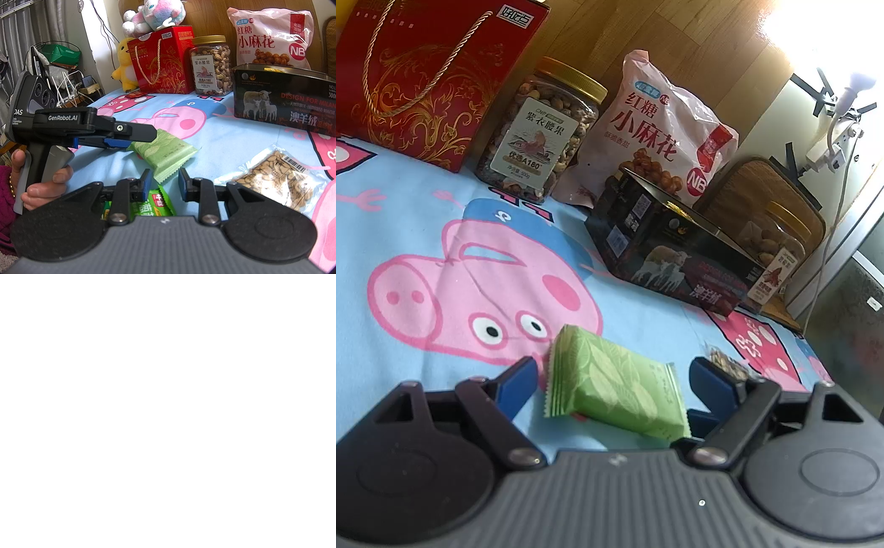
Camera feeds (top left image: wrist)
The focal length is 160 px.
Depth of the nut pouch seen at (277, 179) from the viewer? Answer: 12.1 cm
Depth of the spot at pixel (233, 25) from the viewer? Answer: 33.3 cm
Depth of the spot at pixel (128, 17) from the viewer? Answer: 41.3 cm
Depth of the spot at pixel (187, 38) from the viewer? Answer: 37.7 cm
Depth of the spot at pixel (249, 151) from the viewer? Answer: 17.3 cm
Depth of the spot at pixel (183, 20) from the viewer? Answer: 39.7 cm
